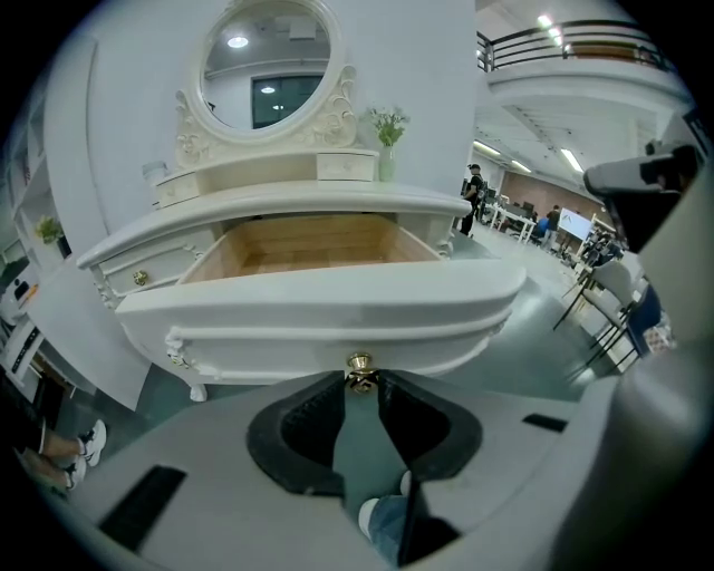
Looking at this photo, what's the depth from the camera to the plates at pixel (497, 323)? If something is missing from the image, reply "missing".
missing
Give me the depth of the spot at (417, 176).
about 630 mm
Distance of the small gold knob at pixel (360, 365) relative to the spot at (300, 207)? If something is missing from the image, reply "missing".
about 221 mm
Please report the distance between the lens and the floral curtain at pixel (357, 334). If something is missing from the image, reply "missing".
missing
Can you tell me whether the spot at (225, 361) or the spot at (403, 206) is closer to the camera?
the spot at (225, 361)
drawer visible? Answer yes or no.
yes
